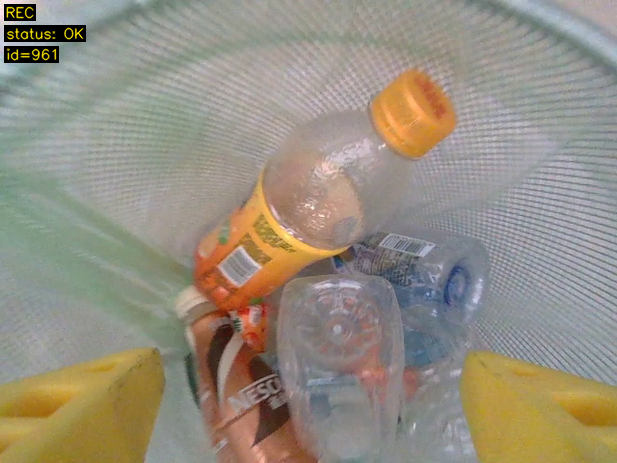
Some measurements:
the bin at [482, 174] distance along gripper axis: 9.0 centimeters
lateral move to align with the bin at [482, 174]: Right by 7.4 centimeters
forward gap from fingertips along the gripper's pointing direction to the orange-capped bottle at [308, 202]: 8.8 centimeters
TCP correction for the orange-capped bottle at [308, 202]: Left by 0.1 centimeters, up by 0.8 centimeters
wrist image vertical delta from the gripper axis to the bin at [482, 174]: Up by 2.1 centimeters
